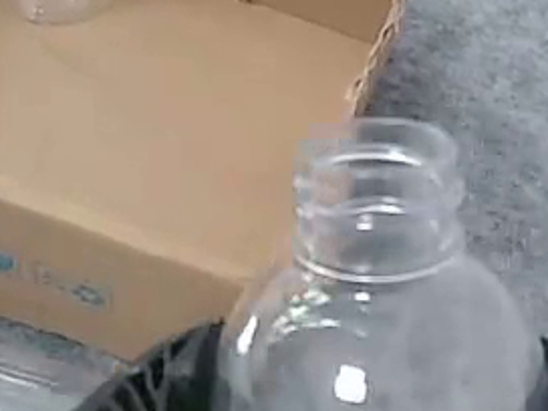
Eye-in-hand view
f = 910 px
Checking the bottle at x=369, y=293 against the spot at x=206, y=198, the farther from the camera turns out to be the spot at x=206, y=198.
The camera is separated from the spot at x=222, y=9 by 30.0 centimeters.
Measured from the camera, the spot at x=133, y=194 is 25.5 centimeters away.
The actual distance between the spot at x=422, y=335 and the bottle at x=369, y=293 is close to 0.8 centimeters.
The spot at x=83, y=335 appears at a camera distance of 22.6 centimeters.
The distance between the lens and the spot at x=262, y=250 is 24.8 centimeters.
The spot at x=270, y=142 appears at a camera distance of 27.0 centimeters.
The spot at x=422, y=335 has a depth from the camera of 11.0 centimeters.
